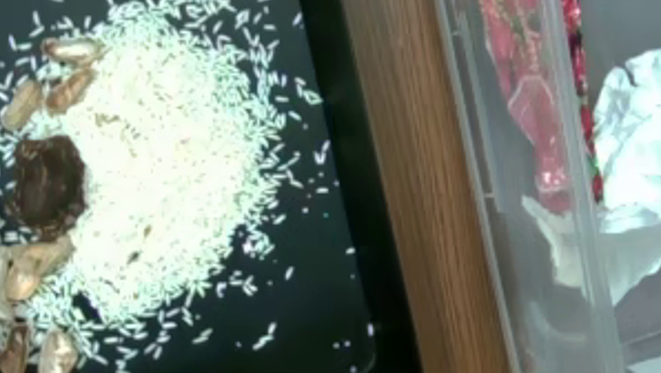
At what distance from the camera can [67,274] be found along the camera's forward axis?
1.078 feet

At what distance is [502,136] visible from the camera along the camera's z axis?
365 millimetres

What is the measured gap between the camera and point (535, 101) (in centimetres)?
32.7

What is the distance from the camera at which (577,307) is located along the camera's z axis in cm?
32.6

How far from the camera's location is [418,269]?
36.9 centimetres

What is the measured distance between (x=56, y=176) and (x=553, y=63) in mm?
212

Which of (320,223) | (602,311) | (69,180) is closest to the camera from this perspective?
(602,311)

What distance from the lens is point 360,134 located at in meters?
0.343

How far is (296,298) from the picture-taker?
1.163 ft

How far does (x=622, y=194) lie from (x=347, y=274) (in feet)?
0.472

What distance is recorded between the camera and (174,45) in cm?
33.2

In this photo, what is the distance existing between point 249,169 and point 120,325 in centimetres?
9.1

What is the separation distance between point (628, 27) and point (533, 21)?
0.422ft

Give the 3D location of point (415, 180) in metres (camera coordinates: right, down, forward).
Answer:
(0.044, -0.003, 0.365)

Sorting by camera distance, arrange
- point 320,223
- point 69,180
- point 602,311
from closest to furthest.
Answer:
point 602,311
point 69,180
point 320,223

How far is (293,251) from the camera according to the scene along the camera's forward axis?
0.352 metres

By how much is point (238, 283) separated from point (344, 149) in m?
0.081

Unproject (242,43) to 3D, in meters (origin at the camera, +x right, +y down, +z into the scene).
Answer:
(-0.041, -0.068, 0.339)

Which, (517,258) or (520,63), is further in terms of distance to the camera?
(517,258)

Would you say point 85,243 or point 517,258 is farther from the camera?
point 517,258

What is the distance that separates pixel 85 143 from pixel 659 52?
0.930 ft

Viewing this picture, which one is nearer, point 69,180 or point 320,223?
point 69,180

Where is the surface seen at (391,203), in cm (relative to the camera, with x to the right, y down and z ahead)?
(3.1, 0.8, 36.5)
